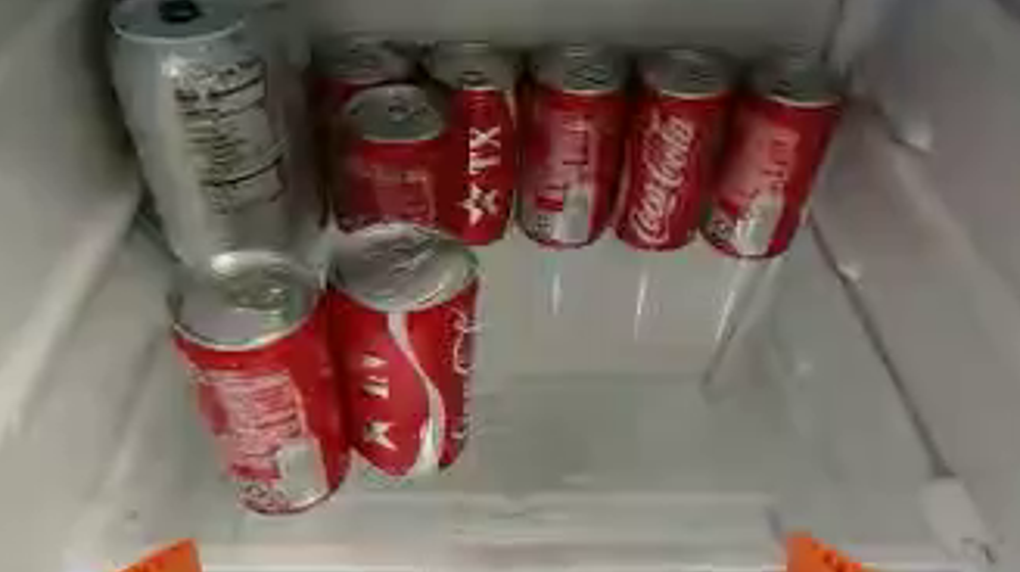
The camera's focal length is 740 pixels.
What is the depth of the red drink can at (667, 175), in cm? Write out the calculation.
Actual size ≈ 11.0 cm
Edge pixels: (653, 251), (691, 52)
Size in the image = sqrt((691 - 653)^2 + (251 - 52)^2) = 203 px
Depth = focal length * actual size / size in the image = 740 * 11.0 / 203 = 40.1 cm
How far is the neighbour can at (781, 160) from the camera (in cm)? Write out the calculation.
Actual size ≈ 4.9 cm
Edge pixels: (730, 143), (815, 171)
Size in the image = sqrt((815 - 730)^2 + (171 - 143)^2) = 89 px
Depth = focal length * actual size / size in the image = 740 * 4.9 / 89 = 40.7 cm
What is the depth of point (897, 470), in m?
0.376
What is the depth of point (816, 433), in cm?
46.3
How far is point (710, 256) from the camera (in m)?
0.490
